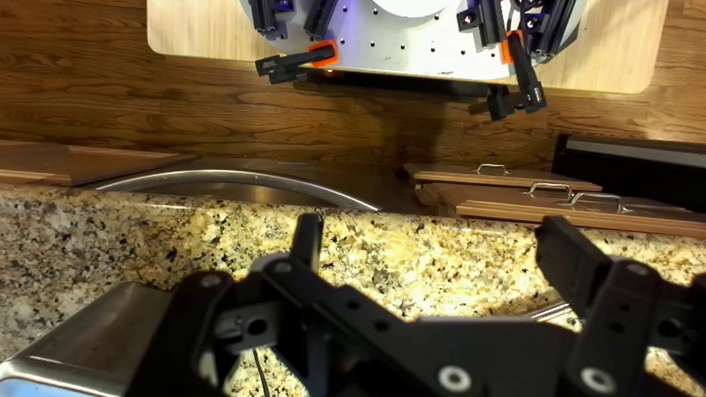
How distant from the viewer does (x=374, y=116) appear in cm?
152.3

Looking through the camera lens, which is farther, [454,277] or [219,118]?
[219,118]

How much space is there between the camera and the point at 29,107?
1536 millimetres

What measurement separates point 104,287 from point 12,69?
1.472 meters

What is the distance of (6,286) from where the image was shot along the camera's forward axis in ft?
1.807

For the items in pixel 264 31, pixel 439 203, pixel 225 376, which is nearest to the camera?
pixel 225 376

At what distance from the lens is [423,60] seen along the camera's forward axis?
55.3 centimetres

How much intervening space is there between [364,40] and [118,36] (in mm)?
1348

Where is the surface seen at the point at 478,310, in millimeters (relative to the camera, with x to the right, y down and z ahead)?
(168, 153, 553)

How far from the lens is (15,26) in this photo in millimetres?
1482

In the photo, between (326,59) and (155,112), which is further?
(155,112)

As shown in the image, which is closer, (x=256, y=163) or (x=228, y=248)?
(x=228, y=248)

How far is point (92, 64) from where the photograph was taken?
150.1 centimetres

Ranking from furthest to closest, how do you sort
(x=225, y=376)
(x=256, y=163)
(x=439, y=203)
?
(x=256, y=163) → (x=439, y=203) → (x=225, y=376)

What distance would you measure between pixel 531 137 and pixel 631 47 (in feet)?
3.246

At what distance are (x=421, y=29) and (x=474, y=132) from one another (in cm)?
102.9

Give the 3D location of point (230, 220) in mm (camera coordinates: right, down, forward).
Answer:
(-167, 29, 540)

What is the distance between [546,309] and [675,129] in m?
1.411

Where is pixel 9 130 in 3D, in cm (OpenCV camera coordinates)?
(-132.8, -26.5, 155.5)

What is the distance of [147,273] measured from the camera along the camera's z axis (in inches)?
21.58

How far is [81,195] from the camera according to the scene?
0.539 metres

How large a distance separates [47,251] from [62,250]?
0.020 meters

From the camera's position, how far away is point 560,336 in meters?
0.093
